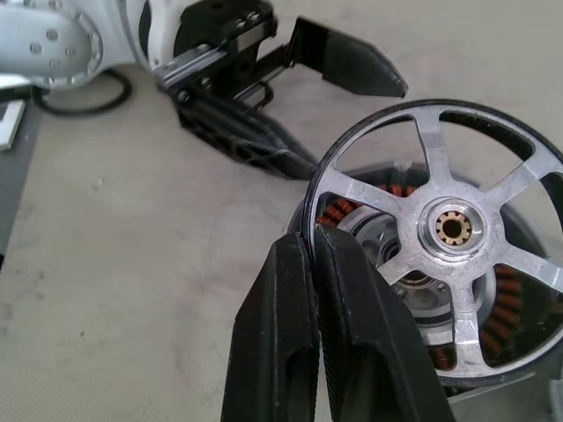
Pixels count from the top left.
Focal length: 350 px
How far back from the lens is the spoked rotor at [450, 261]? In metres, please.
Around 0.090 metres.
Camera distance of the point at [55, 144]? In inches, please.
Around 8.6 inches.
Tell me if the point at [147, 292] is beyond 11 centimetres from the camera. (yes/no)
Yes.
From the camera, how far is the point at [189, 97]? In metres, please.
Around 0.150 metres.
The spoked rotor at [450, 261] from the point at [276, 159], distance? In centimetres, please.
Around 7.2 centimetres.
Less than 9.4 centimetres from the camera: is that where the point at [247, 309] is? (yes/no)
Yes.
